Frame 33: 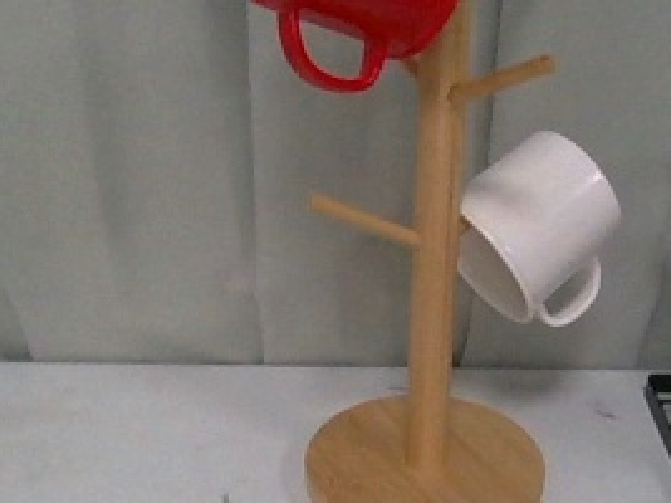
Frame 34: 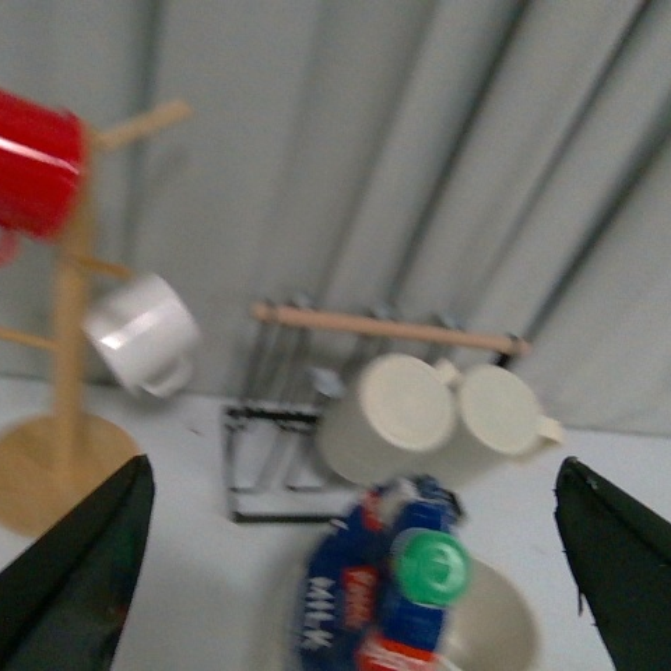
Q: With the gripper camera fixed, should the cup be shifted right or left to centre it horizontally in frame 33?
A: left
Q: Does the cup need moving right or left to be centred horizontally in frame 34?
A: right
